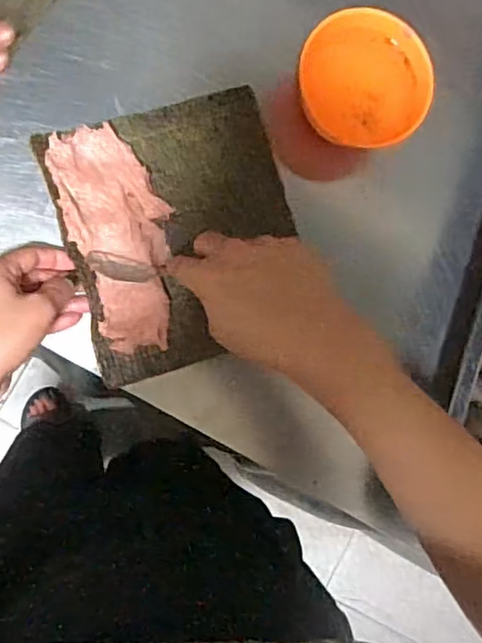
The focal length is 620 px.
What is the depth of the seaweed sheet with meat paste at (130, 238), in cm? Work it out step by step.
Opposite edges: (141, 112), (215, 356)
Actual size ≈ 20.1 cm
Apparent size = √((215 - 141)² + (356 - 112)²) = 255 px
Depth = focal length × actual size / apparent size = 620 × 20.1 / 255 = 48.9 cm
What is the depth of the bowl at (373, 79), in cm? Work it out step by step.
Opposite edges: (364, 7), (364, 152)
Actual size ≈ 11.7 cm
Apparent size = 152 - 7 = 145 px
Depth = focal length × actual size / apparent size = 620 × 11.7 / 145 = 50.0 cm
